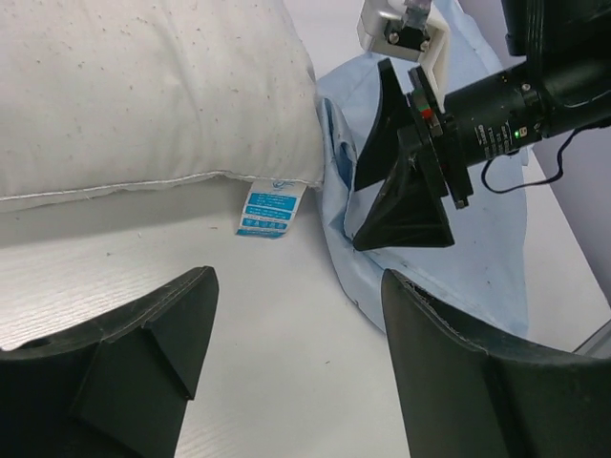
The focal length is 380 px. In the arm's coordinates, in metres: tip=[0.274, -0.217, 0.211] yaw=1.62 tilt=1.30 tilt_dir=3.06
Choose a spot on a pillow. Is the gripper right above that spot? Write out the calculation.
Pillow: pixel (130, 94)
Where the gripper would land: (200, 329)
Gap right in the picture ≈ -0.079 m
Gap up in the picture ≈ 0.107 m
Picture right, in the arm's axes = (cos(yaw), sin(yaw)) = (cos(1.62), sin(1.62)) = (-0.049, 0.999)
Picture up, in the arm's axes = (-sin(yaw), cos(yaw)) = (-0.999, -0.049)
Move = gap right × picture right + gap up × picture up = -0.079 × (-0.049, 0.999) + 0.107 × (-0.999, -0.049) = (-0.103, -0.084) m
New position = tip + move = (0.274, -0.217) + (-0.103, -0.084) = (0.171, -0.301) m
Length of the move = √((-0.103)² + (-0.084)²) = 0.133 m
Lined up (within 0.02 m)? 0.133 ≥ 0.02, so no
